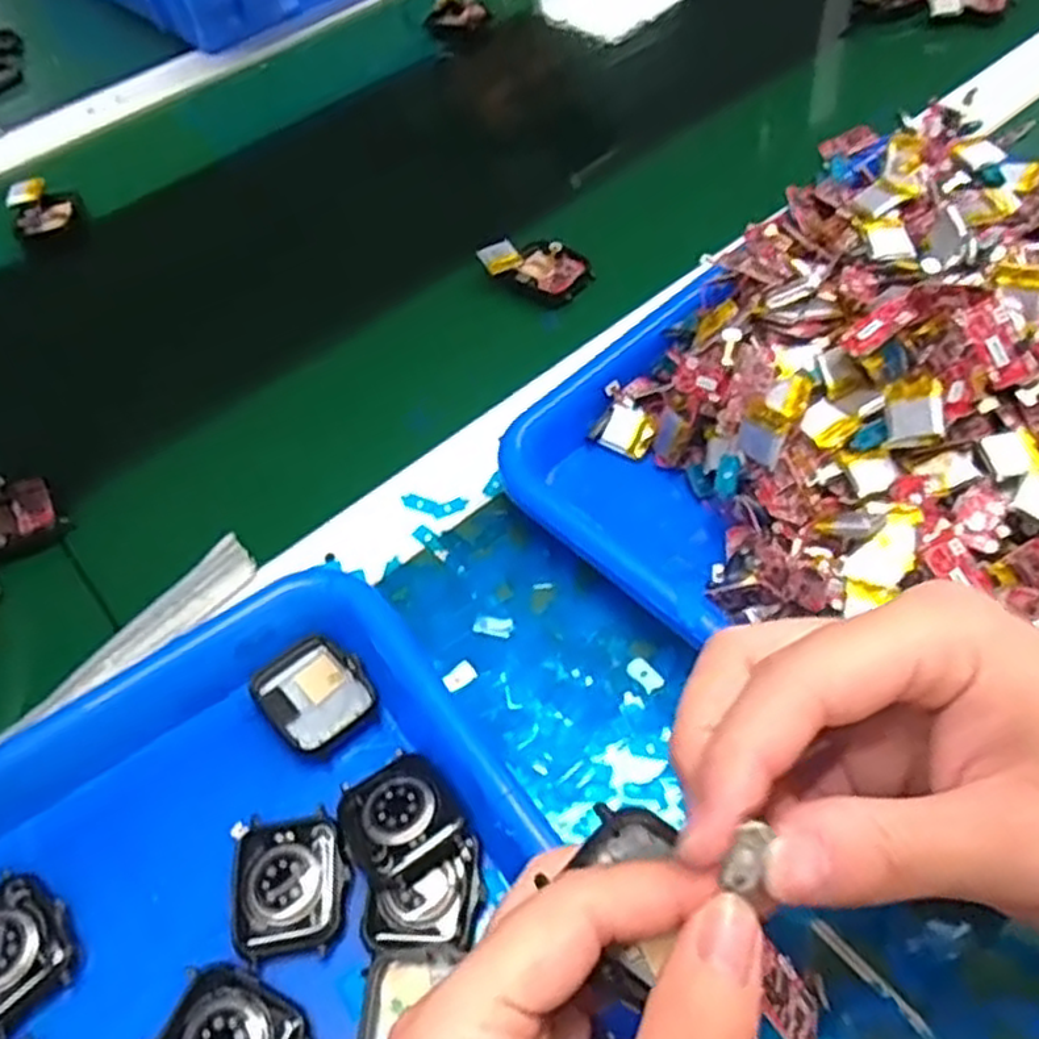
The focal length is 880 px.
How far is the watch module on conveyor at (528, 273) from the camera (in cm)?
48.1
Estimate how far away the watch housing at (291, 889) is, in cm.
29.6
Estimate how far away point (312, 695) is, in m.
0.33
